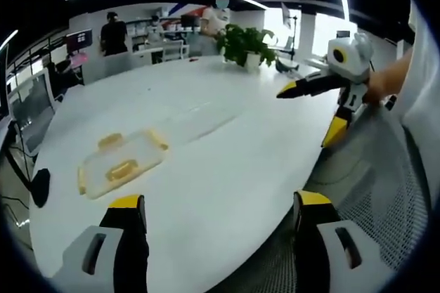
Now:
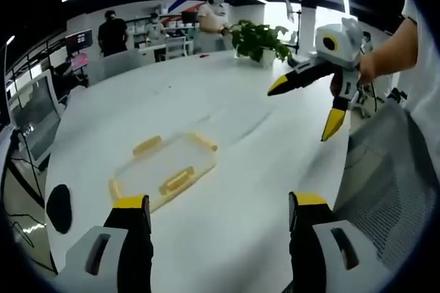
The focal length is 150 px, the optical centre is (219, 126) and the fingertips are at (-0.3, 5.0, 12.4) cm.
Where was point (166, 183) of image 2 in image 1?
[111, 171]
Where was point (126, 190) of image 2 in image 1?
[88, 176]
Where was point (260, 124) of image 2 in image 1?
[221, 126]
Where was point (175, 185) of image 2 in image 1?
[119, 174]
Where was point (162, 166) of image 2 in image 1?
[119, 159]
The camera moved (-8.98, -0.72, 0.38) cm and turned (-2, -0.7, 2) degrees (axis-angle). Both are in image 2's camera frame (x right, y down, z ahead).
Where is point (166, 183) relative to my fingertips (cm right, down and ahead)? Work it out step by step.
Same point in image 1: (111, 171)
Lens distortion: too large to triangulate
Estimated depth ≈ 17.7 cm
Right of the camera ≈ -7.0 cm
Down from the camera ≈ 7.5 cm
Offset = (right, down, depth) - fingertips = (-7.0, 7.5, 17.7) - (-0.3, 5.0, 12.4) = (-6.7, 2.5, 5.3) cm
Is that point where the fingertips would close? no
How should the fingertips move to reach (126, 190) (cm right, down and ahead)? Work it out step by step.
Same point in image 1: (88, 176)
Lens distortion: too large to triangulate
Estimated depth ≈ 19.2 cm
Right of the camera ≈ -15.2 cm
Down from the camera ≈ 10.5 cm
Offset = (right, down, depth) - fingertips = (-15.2, 10.5, 19.2) - (-0.3, 5.0, 12.4) = (-14.9, 5.5, 6.8) cm
Is that point where the fingertips would close? no
